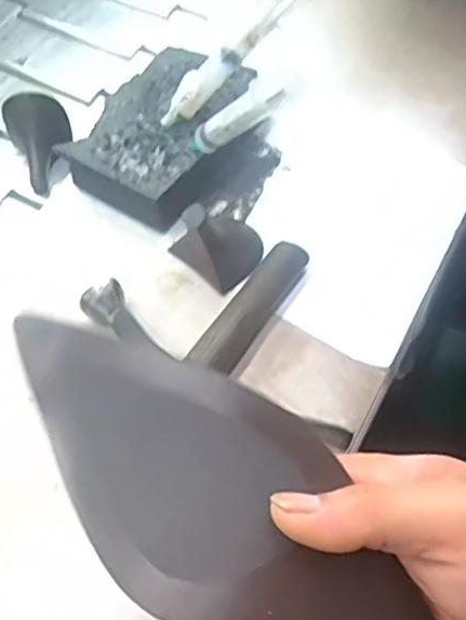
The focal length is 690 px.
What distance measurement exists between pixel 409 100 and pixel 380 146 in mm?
40

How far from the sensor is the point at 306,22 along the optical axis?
54.6 cm

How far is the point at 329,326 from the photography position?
0.620 meters

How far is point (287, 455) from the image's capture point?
0.248 meters

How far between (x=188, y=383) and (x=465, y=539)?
109mm

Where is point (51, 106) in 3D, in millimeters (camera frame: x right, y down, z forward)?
(-141, -157, 539)

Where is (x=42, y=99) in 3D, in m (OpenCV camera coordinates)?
(-0.147, -0.162, 0.538)

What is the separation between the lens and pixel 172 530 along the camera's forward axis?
0.769 ft

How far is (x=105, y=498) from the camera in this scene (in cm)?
23.7

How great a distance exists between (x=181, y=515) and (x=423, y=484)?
84mm

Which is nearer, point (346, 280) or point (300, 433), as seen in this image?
point (300, 433)

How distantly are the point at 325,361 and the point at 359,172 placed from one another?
230 millimetres

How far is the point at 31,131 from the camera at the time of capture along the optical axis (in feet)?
1.777

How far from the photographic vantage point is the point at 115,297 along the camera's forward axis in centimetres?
40.2

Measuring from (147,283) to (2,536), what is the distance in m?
0.172

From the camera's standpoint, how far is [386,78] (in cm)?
53.7

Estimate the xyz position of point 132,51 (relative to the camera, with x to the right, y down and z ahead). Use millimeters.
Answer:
(-91, -233, 633)

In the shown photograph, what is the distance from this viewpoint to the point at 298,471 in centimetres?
24.6

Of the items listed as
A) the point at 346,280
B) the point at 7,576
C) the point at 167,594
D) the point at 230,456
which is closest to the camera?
the point at 167,594

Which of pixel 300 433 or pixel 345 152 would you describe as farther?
pixel 345 152

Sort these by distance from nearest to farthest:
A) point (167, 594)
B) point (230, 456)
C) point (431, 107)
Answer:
1. point (167, 594)
2. point (230, 456)
3. point (431, 107)

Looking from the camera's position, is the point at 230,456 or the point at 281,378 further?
the point at 281,378

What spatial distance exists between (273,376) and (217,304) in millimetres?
59
